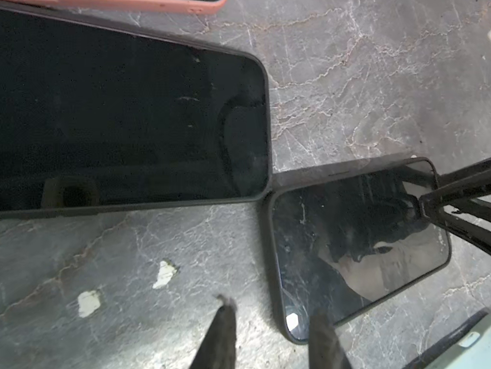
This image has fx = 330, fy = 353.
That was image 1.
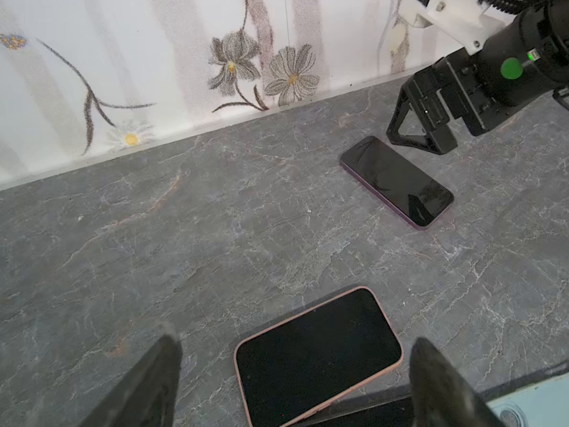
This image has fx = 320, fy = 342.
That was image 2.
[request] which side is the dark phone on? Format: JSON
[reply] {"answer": "right"}
